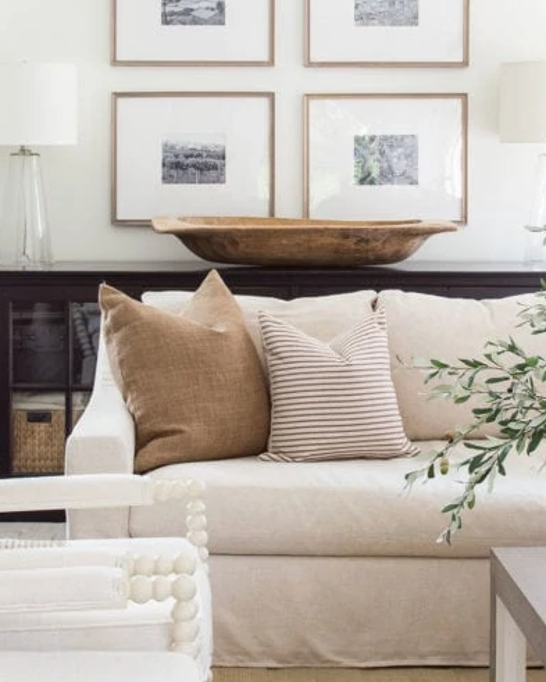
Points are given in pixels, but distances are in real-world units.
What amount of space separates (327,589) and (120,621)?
3.82ft

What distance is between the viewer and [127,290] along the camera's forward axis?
519 cm

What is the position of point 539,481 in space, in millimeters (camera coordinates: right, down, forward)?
(626, 329, 3514)

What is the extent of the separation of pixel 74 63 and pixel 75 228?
612 millimetres

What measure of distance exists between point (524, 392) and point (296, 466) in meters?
1.35

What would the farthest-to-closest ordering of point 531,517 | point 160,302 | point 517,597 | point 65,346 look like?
point 65,346, point 160,302, point 531,517, point 517,597

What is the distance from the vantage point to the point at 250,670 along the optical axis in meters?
3.46

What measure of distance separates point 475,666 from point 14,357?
7.61 feet

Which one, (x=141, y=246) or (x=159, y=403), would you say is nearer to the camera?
(x=159, y=403)

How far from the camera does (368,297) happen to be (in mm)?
4068

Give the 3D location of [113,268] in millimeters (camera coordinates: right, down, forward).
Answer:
(-554, -250, 5276)

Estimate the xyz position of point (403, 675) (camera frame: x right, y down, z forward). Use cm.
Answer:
(30, 76, 342)

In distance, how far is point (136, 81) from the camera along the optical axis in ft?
18.6

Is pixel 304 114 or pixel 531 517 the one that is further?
pixel 304 114

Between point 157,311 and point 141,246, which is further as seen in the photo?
point 141,246

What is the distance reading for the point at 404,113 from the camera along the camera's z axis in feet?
18.5

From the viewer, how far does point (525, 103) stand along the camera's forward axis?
533cm

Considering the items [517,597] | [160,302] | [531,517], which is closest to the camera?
[517,597]

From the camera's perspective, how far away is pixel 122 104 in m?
5.66

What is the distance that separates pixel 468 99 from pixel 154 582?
3688 millimetres

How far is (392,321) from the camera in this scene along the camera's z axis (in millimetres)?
4005

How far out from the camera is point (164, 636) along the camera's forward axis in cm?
233

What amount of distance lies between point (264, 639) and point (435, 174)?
2.63 meters
